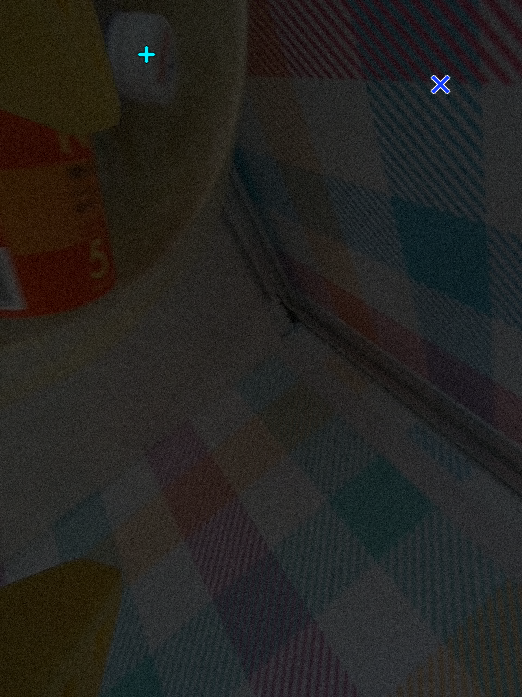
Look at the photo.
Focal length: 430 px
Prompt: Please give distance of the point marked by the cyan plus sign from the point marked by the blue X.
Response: 0.158 meters

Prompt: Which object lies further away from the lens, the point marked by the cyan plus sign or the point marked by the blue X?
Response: the point marked by the blue X

